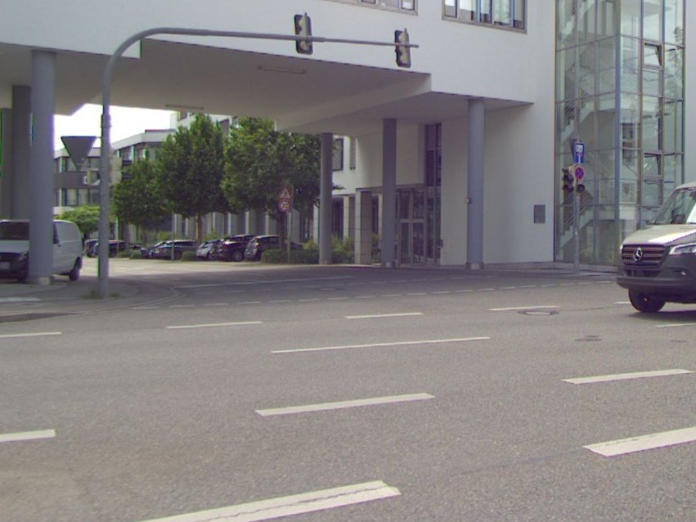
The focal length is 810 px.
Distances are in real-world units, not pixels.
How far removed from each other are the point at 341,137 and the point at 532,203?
23599 millimetres

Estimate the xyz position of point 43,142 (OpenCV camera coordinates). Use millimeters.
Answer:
(-8296, -3150, 23090)

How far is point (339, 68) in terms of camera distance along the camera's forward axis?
95.7 feet

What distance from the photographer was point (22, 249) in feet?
76.5

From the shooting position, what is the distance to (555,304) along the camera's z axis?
1367 centimetres

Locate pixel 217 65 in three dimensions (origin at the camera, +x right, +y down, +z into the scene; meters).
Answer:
(-4.64, -6.77, 29.35)

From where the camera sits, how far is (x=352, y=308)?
13359mm

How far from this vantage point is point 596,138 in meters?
26.8

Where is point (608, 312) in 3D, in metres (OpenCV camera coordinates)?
(4.14, 0.79, 12.49)

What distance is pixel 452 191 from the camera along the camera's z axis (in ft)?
114

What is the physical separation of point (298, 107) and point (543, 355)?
3076cm

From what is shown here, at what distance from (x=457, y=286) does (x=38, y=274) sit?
11284mm

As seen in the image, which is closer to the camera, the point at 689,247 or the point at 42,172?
the point at 689,247

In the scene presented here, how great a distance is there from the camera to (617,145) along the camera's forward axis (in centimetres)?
2807

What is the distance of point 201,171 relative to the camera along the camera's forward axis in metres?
58.0

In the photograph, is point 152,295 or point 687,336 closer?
point 687,336

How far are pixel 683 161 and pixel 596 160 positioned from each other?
564cm

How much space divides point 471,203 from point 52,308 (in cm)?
1829

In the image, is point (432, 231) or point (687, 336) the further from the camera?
point (432, 231)

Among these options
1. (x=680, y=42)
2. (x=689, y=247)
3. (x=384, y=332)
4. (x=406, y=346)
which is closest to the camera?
(x=406, y=346)

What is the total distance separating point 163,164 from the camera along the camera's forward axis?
5808 centimetres

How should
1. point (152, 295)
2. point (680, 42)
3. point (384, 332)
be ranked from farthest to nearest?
point (680, 42) > point (152, 295) > point (384, 332)

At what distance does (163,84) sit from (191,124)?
2596 centimetres
